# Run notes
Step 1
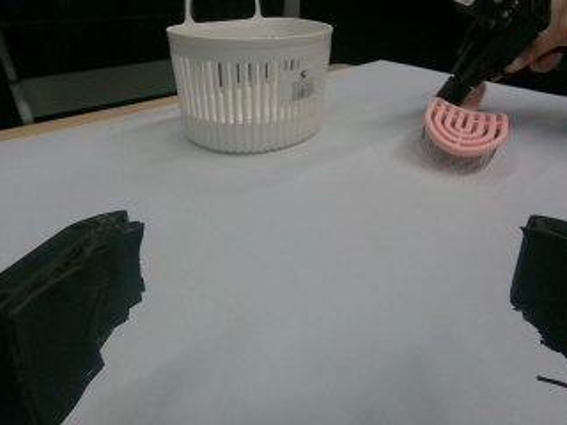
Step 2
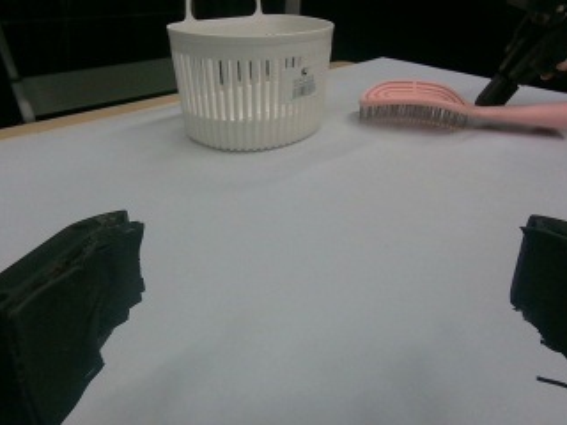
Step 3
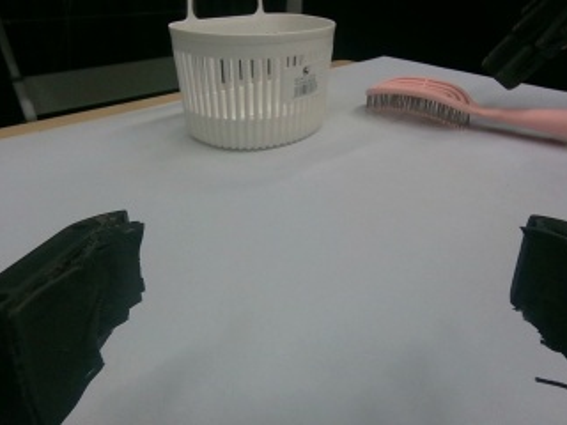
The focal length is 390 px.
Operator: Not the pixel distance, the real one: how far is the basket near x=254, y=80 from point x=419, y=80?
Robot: Approx. 22.5 cm
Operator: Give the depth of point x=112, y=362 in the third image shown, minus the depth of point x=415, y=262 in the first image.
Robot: -6.3 cm
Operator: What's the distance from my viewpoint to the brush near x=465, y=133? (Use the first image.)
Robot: Approx. 34.0 cm
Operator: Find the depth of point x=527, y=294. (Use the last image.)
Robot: Approx. 8.7 cm
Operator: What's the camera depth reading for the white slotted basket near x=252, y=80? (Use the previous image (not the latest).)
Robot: Approx. 32.2 cm
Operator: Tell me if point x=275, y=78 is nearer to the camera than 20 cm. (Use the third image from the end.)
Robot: No
